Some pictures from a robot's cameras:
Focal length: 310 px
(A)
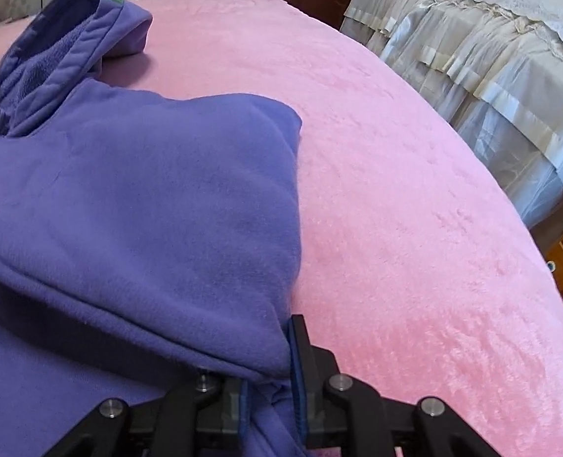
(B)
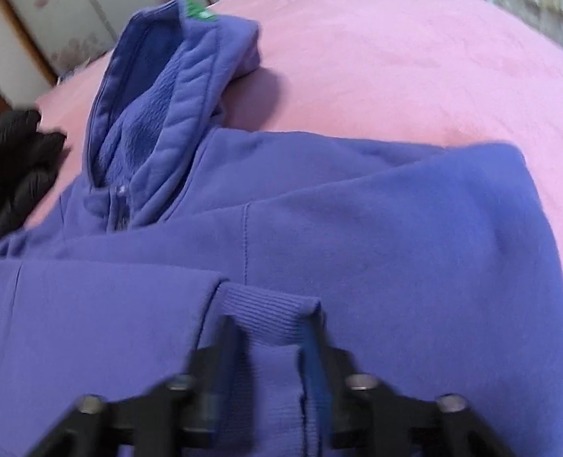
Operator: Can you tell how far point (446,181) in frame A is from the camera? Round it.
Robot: 26 cm.
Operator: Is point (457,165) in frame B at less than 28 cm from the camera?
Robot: Yes.
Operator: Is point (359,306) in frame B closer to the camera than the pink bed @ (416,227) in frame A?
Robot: Yes.
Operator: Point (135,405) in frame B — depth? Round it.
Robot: 6 cm.
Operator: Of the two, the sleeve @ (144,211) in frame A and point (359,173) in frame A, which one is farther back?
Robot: Point (359,173) in frame A.
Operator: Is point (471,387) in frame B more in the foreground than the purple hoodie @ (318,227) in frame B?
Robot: Yes.
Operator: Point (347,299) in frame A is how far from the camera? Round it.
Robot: 15 cm.
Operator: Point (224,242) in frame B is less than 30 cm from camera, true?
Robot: Yes.
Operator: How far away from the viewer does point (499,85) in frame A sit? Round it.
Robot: 65 cm.
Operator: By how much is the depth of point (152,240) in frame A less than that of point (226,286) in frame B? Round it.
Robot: 3 cm.
